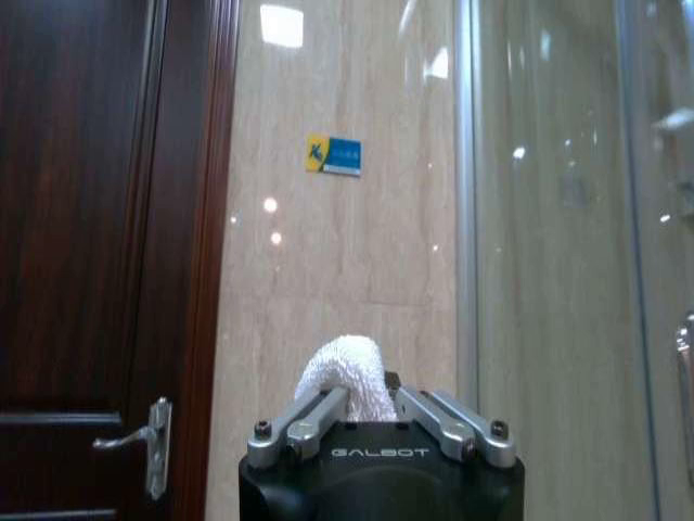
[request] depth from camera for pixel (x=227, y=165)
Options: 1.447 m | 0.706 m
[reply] 0.706 m
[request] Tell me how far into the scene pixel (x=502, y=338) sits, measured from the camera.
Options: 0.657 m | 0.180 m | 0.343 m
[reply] 0.657 m
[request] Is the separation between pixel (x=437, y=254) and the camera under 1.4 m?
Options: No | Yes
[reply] Yes
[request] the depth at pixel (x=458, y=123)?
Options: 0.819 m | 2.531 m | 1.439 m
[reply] 0.819 m
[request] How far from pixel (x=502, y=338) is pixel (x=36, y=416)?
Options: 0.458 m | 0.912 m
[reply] 0.912 m
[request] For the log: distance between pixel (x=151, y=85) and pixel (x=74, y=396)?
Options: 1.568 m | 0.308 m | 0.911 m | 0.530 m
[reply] 0.530 m
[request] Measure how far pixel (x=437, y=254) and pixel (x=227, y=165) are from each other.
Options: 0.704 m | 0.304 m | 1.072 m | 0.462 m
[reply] 0.462 m
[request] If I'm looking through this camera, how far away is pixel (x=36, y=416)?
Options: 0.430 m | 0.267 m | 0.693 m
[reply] 0.693 m
